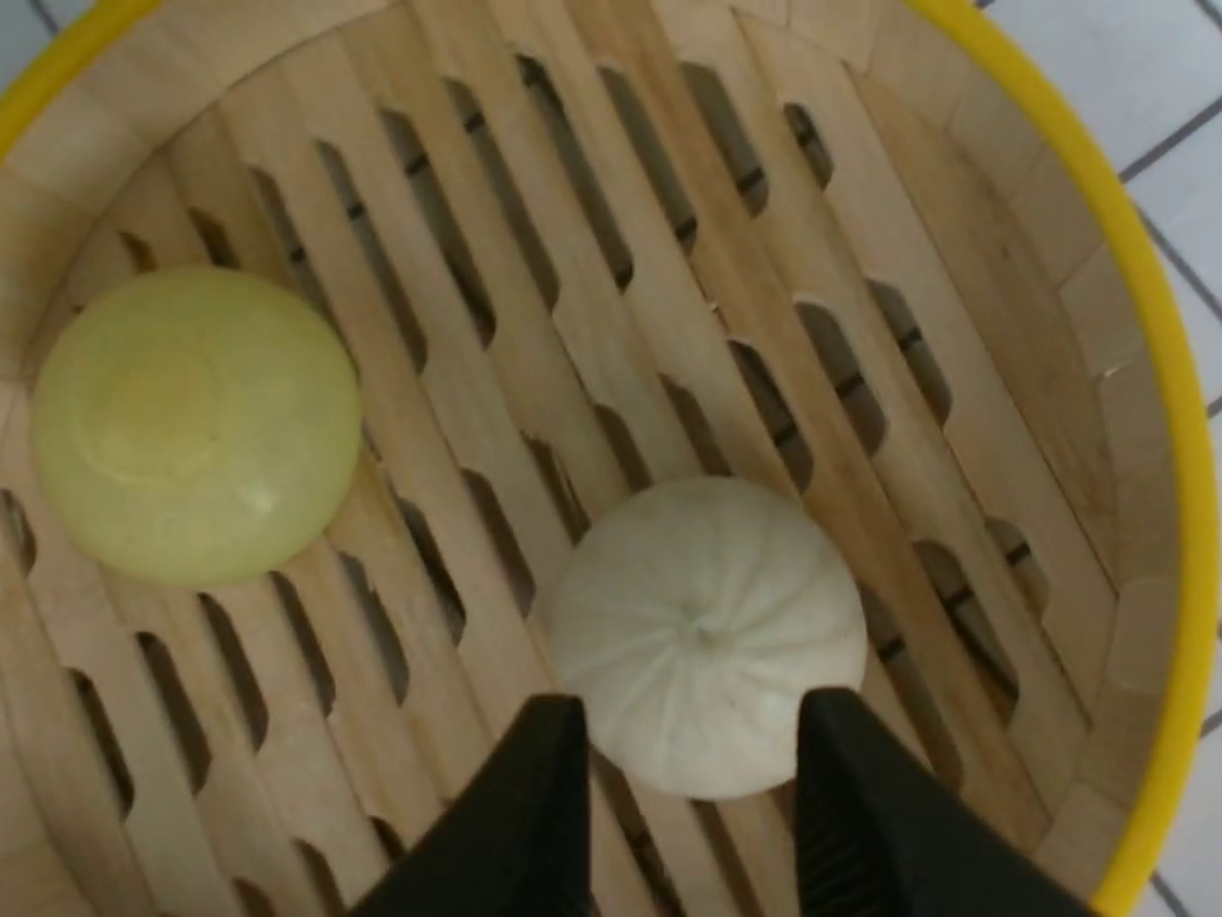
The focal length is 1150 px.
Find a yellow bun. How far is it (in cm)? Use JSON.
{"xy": [199, 396], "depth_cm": 19.5}
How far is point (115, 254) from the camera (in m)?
0.231
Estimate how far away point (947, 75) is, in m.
0.197
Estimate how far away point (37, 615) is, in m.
0.223
